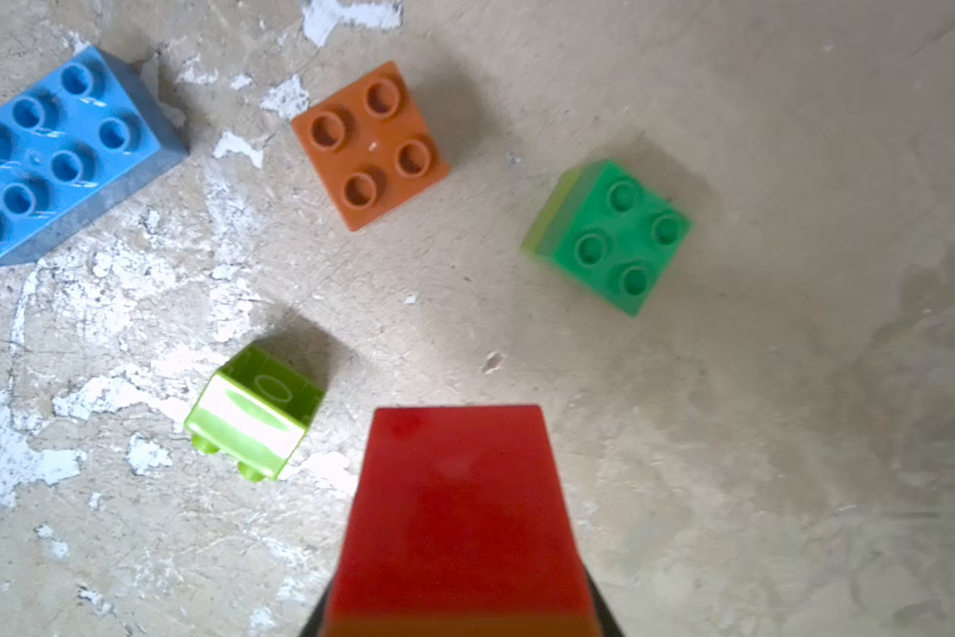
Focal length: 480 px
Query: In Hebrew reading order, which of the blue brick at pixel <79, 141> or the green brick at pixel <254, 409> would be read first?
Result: The green brick.
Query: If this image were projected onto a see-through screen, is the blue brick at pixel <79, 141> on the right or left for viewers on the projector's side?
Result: Left.
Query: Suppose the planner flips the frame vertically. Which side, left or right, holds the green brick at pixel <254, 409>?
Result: Left.
